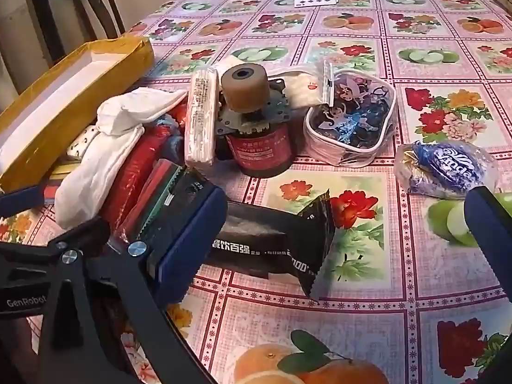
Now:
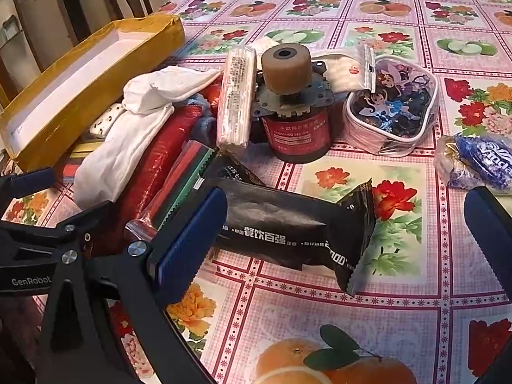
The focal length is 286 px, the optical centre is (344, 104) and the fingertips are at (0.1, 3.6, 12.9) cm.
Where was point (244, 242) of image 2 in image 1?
[215, 254]
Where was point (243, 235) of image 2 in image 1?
[211, 246]
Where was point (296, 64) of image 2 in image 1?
[253, 83]
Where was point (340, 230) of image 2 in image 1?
[303, 239]
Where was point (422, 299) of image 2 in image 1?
[388, 302]
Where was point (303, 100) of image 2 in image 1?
[263, 117]
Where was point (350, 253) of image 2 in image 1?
[313, 260]
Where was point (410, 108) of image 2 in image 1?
[369, 120]
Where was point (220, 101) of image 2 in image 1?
[187, 121]
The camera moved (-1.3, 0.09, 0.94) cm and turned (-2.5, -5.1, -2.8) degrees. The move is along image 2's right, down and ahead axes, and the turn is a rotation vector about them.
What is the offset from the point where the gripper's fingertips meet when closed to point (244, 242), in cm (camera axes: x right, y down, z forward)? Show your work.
Same point in image 1: (215, 254)
Lens distortion: too large to triangulate
Depth ≈ 14.1 cm
Right of the camera ≈ -5.6 cm
Down from the camera ≈ 7.8 cm
Offset = (right, down, depth) - fingertips = (-5.6, 7.8, 14.1) - (0.1, 3.6, 12.9) = (-5.7, 4.2, 1.2) cm
If I closed now, would that point be between the fingertips? no
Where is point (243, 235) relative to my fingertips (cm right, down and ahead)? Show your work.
Same point in image 1: (211, 246)
Lens distortion: too large to triangulate
Depth ≈ 14.1 cm
Right of the camera ≈ -5.7 cm
Down from the camera ≈ 7.3 cm
Offset = (right, down, depth) - fingertips = (-5.7, 7.3, 14.1) - (0.1, 3.6, 12.9) = (-5.8, 3.7, 1.2) cm
If I closed now, would that point be between the fingertips? no
